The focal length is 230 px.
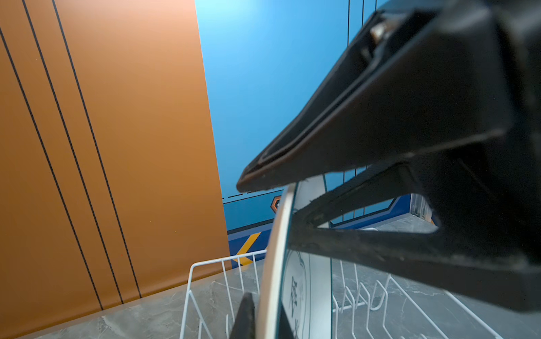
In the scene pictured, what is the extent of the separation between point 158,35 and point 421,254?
458 millimetres

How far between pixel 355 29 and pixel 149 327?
0.695 m

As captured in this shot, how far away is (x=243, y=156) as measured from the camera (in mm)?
492

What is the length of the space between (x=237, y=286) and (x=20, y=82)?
485mm

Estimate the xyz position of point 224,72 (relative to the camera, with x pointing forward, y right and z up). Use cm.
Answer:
(43.9, -8.9, 17.3)

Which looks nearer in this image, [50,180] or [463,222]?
[463,222]

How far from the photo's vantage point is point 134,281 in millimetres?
466

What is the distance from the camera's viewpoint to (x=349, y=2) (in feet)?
1.641

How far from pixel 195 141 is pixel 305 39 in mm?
301

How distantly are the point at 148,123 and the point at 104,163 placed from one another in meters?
0.102

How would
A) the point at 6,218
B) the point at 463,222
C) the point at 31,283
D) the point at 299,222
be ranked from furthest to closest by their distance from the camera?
the point at 31,283 → the point at 6,218 → the point at 299,222 → the point at 463,222

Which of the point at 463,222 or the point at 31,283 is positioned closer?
the point at 463,222

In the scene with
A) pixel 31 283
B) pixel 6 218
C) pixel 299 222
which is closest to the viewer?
pixel 299 222

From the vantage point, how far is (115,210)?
42.1cm

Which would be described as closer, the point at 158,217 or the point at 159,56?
the point at 159,56

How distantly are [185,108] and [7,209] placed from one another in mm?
331

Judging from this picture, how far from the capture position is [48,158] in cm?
36.5

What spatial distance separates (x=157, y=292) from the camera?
49.0 cm

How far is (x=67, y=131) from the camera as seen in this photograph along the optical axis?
366 mm

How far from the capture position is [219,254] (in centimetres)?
52.6

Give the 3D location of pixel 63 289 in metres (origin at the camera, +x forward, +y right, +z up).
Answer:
(0.419, -0.399, -0.217)

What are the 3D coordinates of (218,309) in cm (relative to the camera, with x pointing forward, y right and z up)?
(41.9, -9.9, -24.5)

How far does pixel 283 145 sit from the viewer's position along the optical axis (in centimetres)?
9.0
